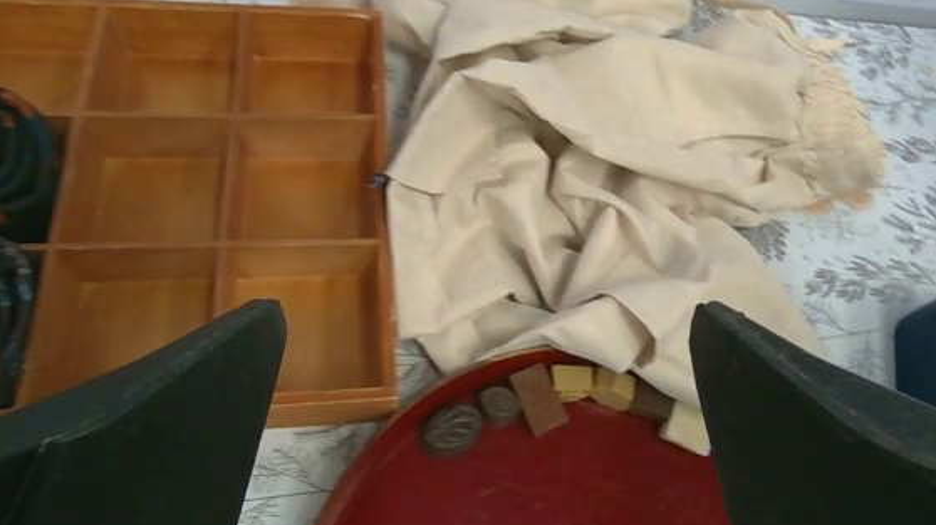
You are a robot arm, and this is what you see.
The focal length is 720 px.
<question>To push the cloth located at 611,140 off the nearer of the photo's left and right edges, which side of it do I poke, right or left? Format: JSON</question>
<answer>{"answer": "left"}</answer>
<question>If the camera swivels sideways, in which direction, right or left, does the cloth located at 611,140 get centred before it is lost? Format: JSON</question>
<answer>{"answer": "right"}</answer>
